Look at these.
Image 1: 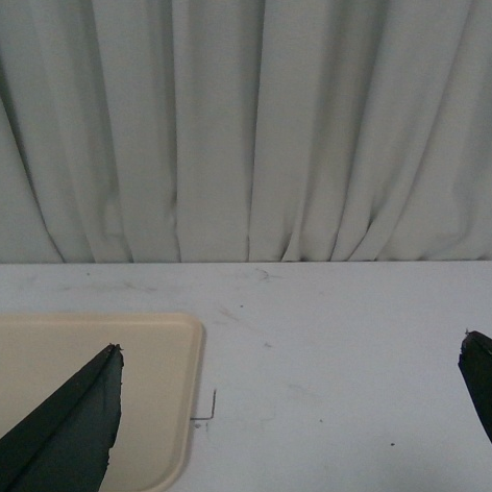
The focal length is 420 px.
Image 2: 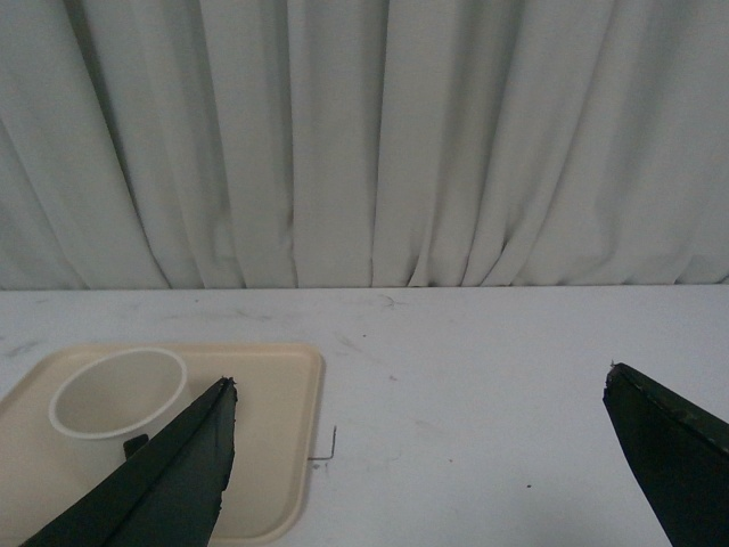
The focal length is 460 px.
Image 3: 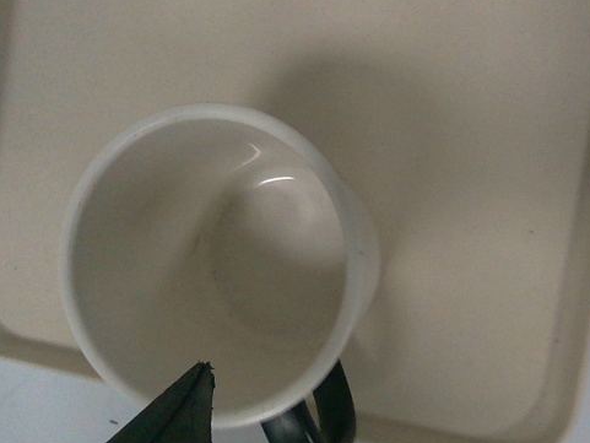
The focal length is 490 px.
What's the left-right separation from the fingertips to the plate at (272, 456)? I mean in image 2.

Left by 88 mm

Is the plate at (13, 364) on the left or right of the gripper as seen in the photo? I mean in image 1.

Left

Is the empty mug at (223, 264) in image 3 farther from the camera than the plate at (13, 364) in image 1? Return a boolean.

False

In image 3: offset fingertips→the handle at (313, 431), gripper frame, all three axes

Left by 21 mm, then down by 61 mm, then forward by 35 mm

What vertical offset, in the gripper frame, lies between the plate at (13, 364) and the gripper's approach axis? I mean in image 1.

Down by 259 mm

